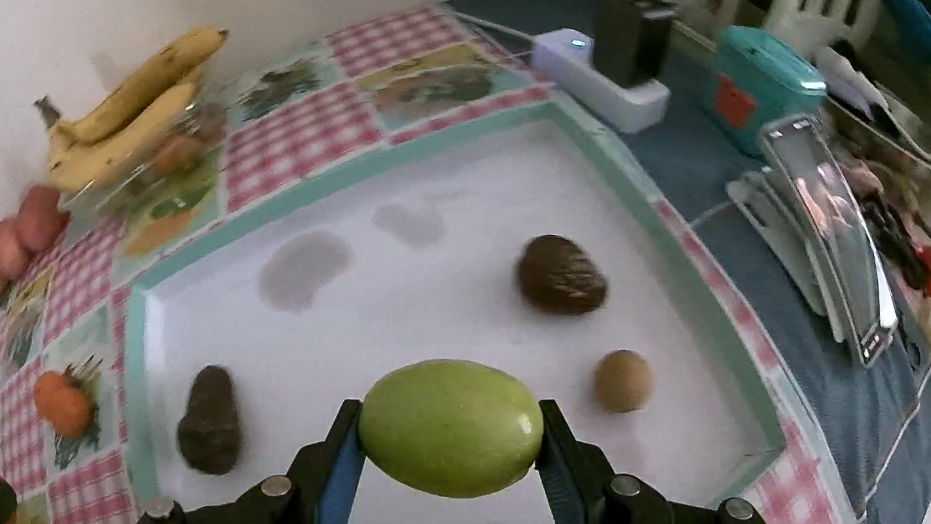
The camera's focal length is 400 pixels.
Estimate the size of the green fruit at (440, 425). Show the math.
Physical span: about 4.7 cm
Edge pixels: (362, 411), (540, 444)
Span in the image = sqrt((540 - 362)^2 + (444 - 411)^2) = 181 px
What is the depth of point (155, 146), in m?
0.247
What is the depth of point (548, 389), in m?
0.173
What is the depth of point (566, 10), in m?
0.350
